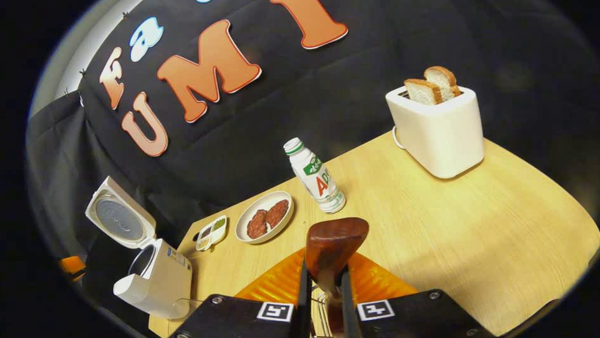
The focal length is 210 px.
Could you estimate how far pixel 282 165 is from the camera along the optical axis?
2.555ft

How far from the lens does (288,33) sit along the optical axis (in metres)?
0.500

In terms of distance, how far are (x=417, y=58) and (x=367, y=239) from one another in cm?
62.8

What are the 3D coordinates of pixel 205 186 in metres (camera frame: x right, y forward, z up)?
(-0.465, 0.917, -0.102)

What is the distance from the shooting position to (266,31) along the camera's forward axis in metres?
0.500

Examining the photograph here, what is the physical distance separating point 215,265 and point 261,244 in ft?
0.622

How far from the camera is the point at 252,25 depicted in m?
0.488

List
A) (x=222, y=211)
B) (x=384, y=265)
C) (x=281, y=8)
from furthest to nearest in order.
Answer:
(x=222, y=211) > (x=281, y=8) > (x=384, y=265)

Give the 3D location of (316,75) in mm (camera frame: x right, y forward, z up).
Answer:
(47, 570, 330)

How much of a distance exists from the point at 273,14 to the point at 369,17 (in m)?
0.308

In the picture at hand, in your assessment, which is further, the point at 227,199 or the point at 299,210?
the point at 227,199

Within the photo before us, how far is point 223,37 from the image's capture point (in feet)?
1.681

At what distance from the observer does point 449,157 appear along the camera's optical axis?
26.7 cm

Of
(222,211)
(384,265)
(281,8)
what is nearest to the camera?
(384,265)

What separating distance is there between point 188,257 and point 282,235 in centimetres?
47.8

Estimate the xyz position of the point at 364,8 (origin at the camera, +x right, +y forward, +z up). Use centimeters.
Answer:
(18.4, 41.7, 57.2)

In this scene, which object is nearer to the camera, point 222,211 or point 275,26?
point 275,26

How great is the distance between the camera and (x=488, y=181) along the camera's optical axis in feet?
0.763

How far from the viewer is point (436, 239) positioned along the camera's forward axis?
0.229 metres

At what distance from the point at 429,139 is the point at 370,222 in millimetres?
196

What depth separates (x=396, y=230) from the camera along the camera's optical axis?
295mm

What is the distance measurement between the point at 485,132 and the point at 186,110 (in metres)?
1.197

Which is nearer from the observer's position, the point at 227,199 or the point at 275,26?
the point at 275,26
